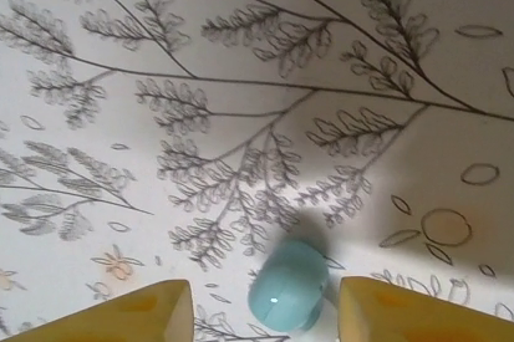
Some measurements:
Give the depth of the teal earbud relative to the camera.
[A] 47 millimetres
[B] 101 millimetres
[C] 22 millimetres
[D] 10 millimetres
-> [B]
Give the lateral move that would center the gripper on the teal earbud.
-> 5 millimetres to the right
